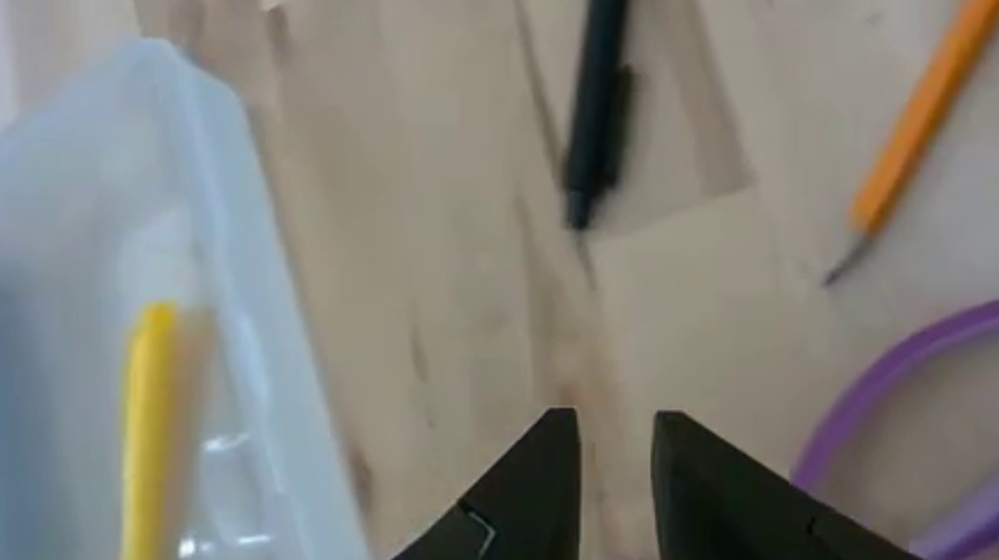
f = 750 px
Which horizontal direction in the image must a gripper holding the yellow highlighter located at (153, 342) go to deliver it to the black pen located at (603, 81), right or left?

right

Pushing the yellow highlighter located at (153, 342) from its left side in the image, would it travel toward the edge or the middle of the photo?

the middle

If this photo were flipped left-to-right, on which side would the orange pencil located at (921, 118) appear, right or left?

left

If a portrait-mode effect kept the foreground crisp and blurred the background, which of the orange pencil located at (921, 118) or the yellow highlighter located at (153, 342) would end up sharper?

the orange pencil

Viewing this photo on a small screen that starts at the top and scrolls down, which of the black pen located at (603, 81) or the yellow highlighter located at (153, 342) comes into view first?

the black pen

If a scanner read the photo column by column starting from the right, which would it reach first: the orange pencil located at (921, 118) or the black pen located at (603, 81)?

the orange pencil

